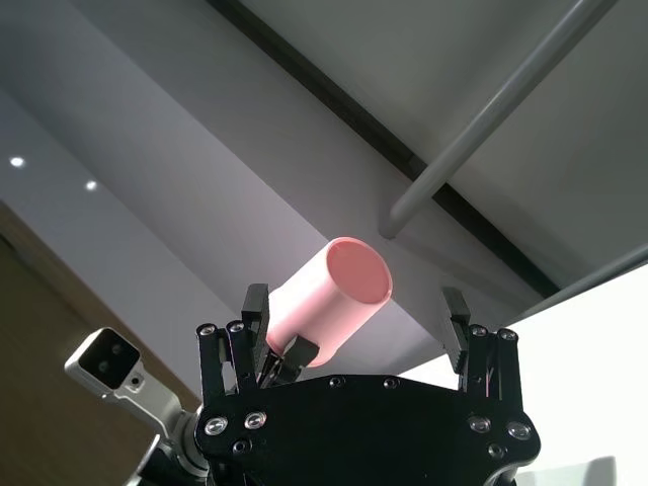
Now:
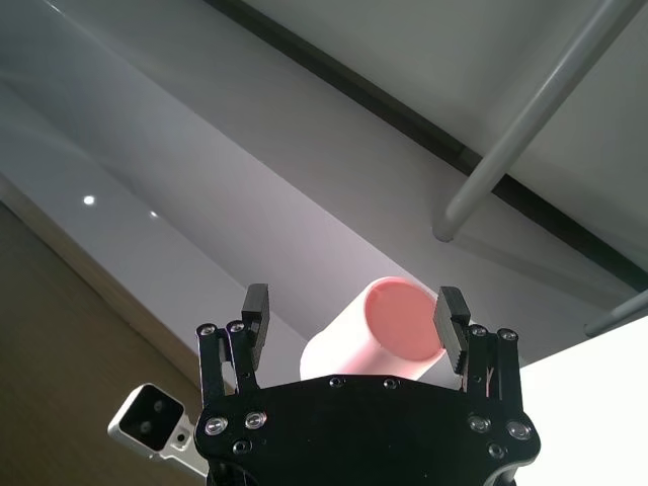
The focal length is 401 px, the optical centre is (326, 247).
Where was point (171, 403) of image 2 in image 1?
[128, 348]
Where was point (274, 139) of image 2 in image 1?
[236, 122]
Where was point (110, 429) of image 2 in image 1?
[68, 366]
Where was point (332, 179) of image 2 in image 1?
[289, 168]
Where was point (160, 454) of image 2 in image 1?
[115, 393]
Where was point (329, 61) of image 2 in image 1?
[296, 56]
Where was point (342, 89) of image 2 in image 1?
[306, 85]
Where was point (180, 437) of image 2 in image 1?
[134, 381]
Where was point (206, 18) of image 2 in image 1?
out of view
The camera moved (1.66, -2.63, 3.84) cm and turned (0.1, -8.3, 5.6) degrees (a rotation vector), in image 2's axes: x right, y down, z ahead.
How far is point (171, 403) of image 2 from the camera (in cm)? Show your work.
In image 1: (128, 348)
Lens distortion: small
Corrected for the turn = (128, 348) rotated by (-0.1, 8.3, -5.6) degrees = (206, 358)
Shift in y = 358 - 403 = -45 px
Pixels from centre = 358 - 247 = 111 px
Depth = (focal length * move down - pixels from centre * move ahead) / shift = (401 * (-2.63) - 111 * 3.84) / (-45) = (-1054.63 - 426.24) / (-45) = -1480.87 / (-45) = 32.9 cm
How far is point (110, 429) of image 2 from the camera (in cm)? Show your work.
In image 1: (68, 366)
Lens distortion: small
Corrected for the turn = (68, 366) rotated by (-0.1, 8.3, -5.6) degrees = (155, 378)
Shift in y = 378 - 429 = -51 px
Pixels from centre = 378 - 247 = 131 px
Depth = (focal length * move down - pixels from centre * move ahead) / shift = (401 * (-2.63) - 131 * 3.84) / (-51) = (-1054.63 - 503.04) / (-51) = -1557.67 / (-51) = 30.5 cm
